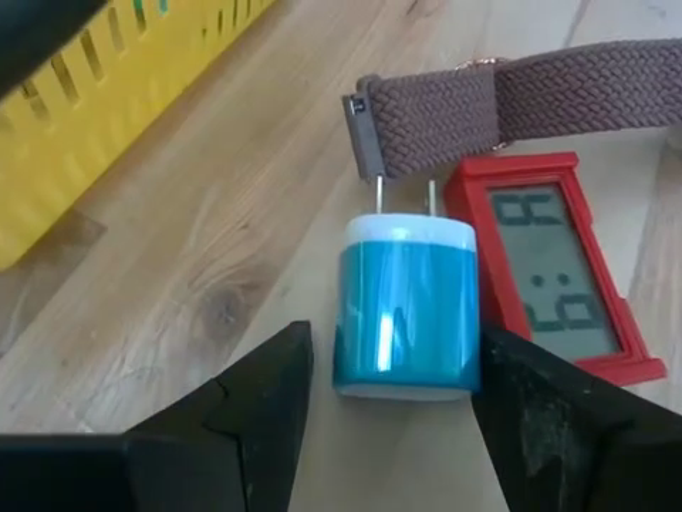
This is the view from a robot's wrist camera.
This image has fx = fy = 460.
With respect to the gripper tips, the lateral displacement of the red digital clock at 553,270 is 1.6 inches to the right.
The blue charger plug at 407,307 sits 1.0 inches from the gripper's fingertips.
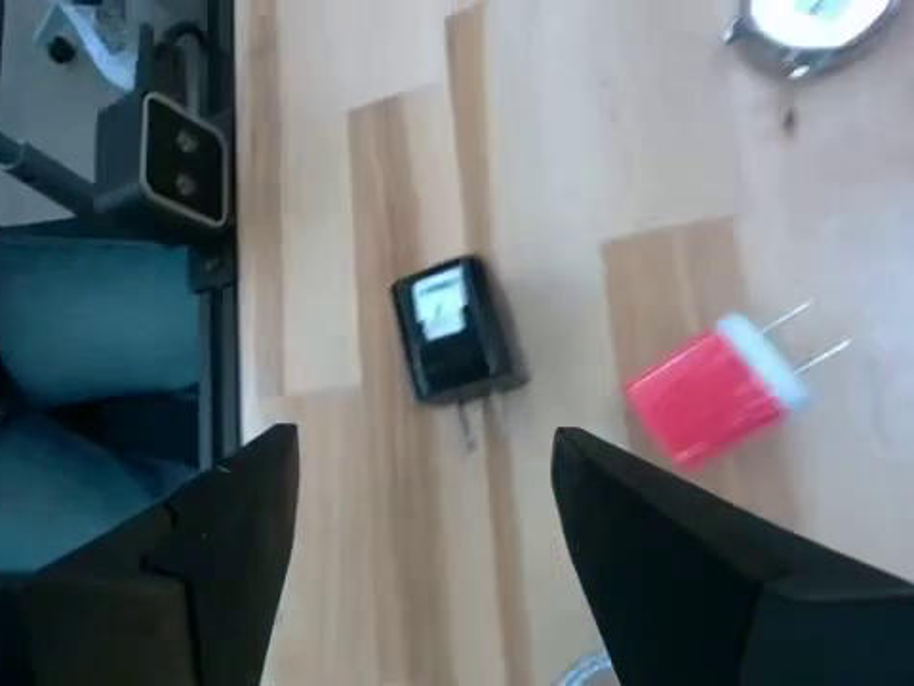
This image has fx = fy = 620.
With respect to the gripper tips, the lateral displacement of the red plug adapter is 2.9 inches to the right.
The small black charger sits 3.0 inches from the gripper's fingertips.
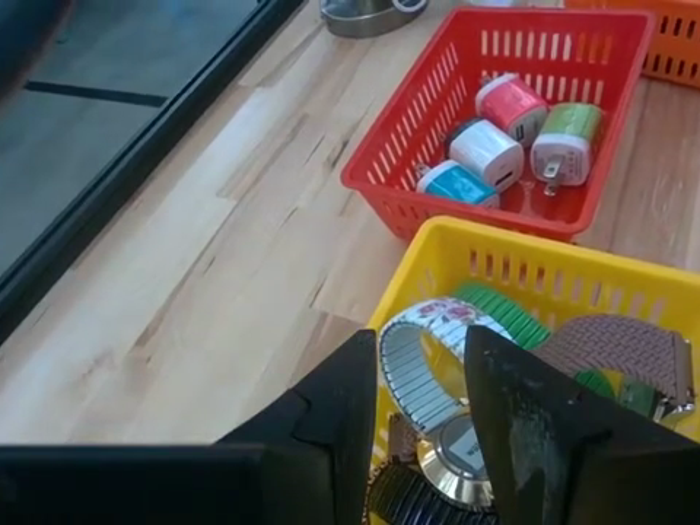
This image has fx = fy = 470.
With respect to the gripper tips, the lateral displacement of the brown strap at 627,358 is 2.5 inches to the right.
The silver watch at 455,455 sits 2.6 inches from the gripper's fingertips.
